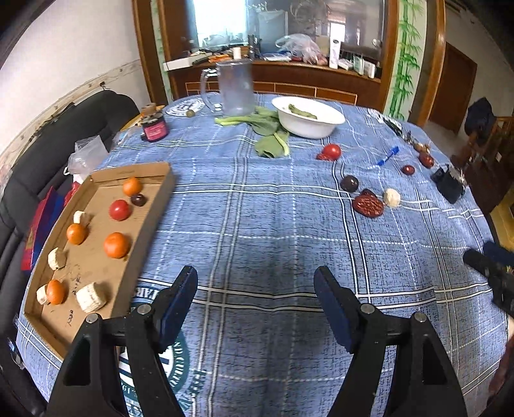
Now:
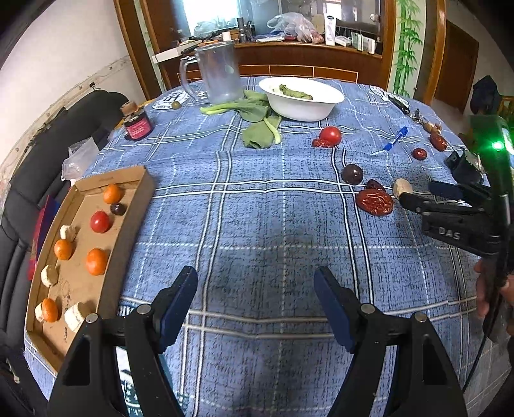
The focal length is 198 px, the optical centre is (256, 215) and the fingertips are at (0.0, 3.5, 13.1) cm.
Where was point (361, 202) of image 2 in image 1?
[357, 205]
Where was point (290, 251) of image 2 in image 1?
[300, 240]
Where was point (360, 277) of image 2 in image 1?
[357, 264]
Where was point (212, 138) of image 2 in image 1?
[228, 146]
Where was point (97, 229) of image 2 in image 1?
[116, 216]
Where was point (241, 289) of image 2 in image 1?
[259, 270]
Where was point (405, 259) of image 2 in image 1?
[394, 252]
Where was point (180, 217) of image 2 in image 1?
[201, 210]
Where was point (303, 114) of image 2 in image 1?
[309, 131]
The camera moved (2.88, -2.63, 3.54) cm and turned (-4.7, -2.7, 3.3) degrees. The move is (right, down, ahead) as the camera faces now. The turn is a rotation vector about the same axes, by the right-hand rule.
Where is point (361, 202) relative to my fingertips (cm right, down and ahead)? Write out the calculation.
Match in image 1: (357, 205)
Lens distortion: significant, but it mostly cancels in the depth
With the camera's turn undone = (357, 205) rotated by (4.7, 2.7, -3.3) degrees = (369, 182)
Parallax in y = 182 - 202 = -20 px
Pixels from centre = 182 - 215 = -33 px
Depth = (focal length * move down - pixels from centre * move ahead) / parallax = (198 * (-2.63) - (-33) * 3.54) / (-20) = (-520.74 - (-116.82)) / (-20) = -403.92 / (-20) = 20.2 cm
Right of the camera ~ 12.0 cm
Down from the camera ~ -1.5 cm
Offset = (right, down, depth) - fingertips = (12.0, -1.5, 20.2) - (0.0, 3.5, 13.1) = (12.0, -5.0, 7.1) cm
Between the fingers? no
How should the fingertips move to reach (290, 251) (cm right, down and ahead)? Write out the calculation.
Match in image 1: (300, 240)
Lens distortion: small
With the camera's turn undone = (300, 240) rotated by (4.7, 2.7, -3.3) degrees = (310, 221)
Parallax in y = 221 - 251 = -30 px
Pixels from centre = 221 - 215 = 6 px
Depth = (focal length * move down - pixels from centre * move ahead) / parallax = (198 * (-2.63) - 6 * 3.54) / (-30) = (-520.74 - 21.24) / (-30) = -541.98 / (-30) = 18.1 cm
Right of the camera ~ 3.3 cm
Down from the camera ~ 3.4 cm
Offset = (right, down, depth) - fingertips = (3.3, 3.4, 18.1) - (0.0, 3.5, 13.1) = (3.3, -0.1, 5.0) cm
Between the fingers? no
